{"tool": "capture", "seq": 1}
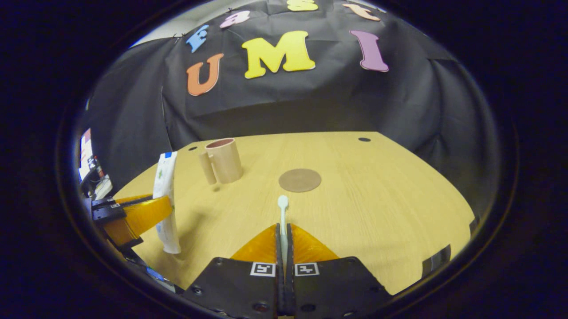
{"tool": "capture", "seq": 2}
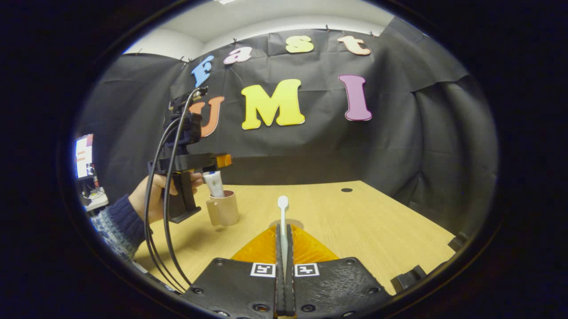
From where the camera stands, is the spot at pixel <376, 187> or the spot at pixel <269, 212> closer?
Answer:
The spot at pixel <269, 212>.
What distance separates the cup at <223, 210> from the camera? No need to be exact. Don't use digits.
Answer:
Three hundred forty-seven millimetres.
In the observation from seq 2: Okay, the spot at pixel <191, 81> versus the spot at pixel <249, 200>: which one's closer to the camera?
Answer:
The spot at pixel <249, 200>.
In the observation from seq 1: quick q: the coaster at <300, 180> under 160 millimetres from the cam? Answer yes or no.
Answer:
No.
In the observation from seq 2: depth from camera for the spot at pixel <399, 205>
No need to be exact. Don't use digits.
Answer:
Three hundred sixty-six millimetres.
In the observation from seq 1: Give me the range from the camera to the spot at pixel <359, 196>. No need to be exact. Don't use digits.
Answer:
Two hundred forty millimetres.
